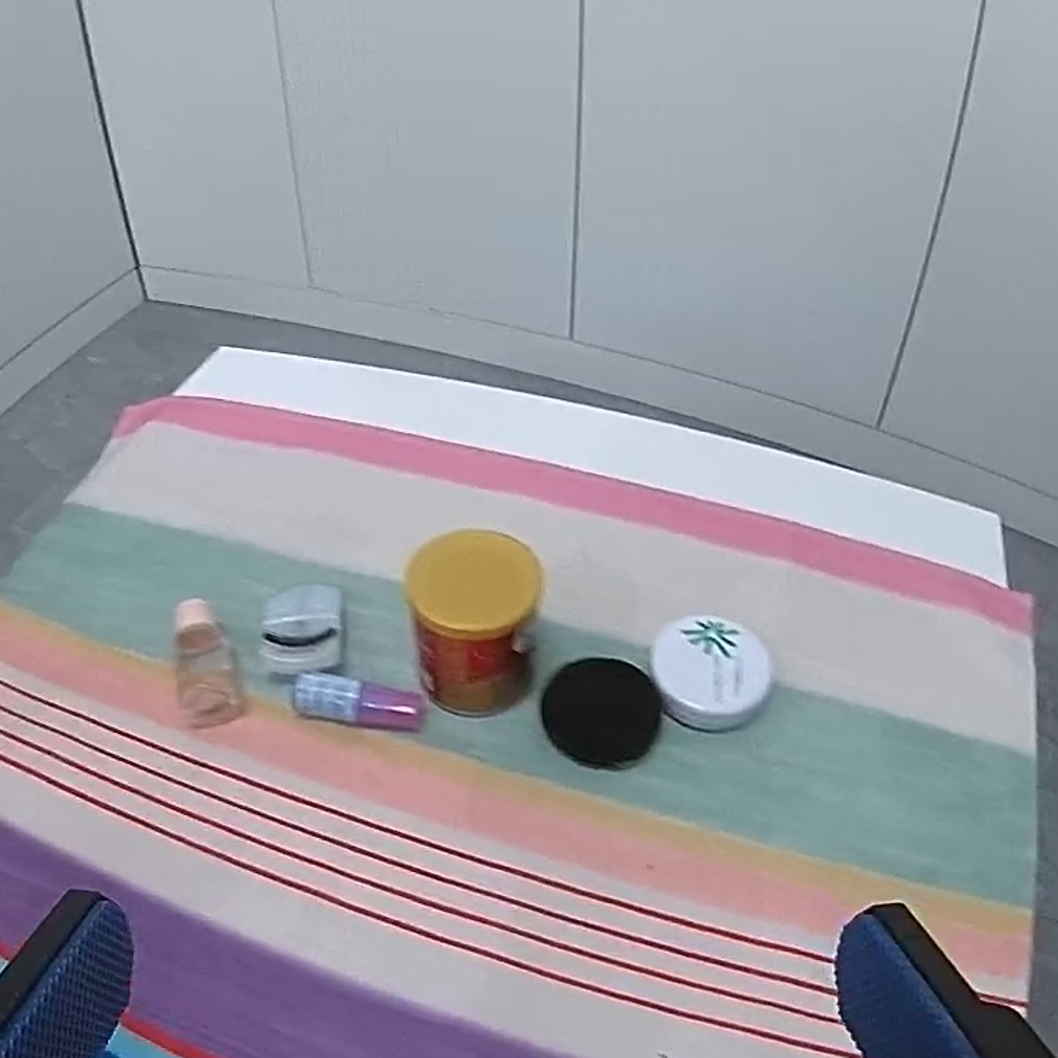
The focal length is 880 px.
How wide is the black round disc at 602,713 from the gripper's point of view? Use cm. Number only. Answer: 5.4
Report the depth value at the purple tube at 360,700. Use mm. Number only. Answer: 378
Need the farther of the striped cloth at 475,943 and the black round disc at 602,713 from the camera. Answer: black round disc
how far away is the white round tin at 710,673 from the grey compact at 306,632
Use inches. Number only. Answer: 7.3
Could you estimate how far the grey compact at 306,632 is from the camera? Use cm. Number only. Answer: 40.3
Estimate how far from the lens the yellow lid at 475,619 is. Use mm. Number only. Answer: 346
